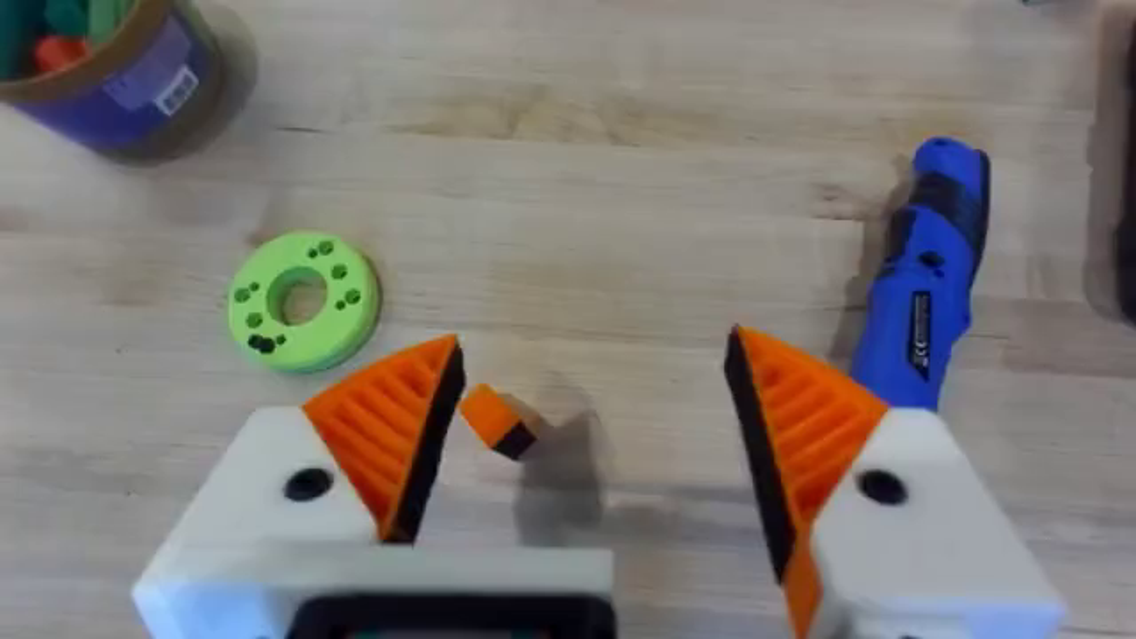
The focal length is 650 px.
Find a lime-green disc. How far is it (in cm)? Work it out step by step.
Pixel: (306, 347)
Endpoints: (258, 360), (348, 247)
Apparent size = √((348 - 258)² + (360 - 247)²) = 144 px
Physical size ≈ 8.5 cm
Depth = focal length × physical size / apparent size = 650 × 8.5 / 144 = 38.4 cm
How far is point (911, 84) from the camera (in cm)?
44.8
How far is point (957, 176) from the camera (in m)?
0.387
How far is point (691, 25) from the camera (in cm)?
46.8
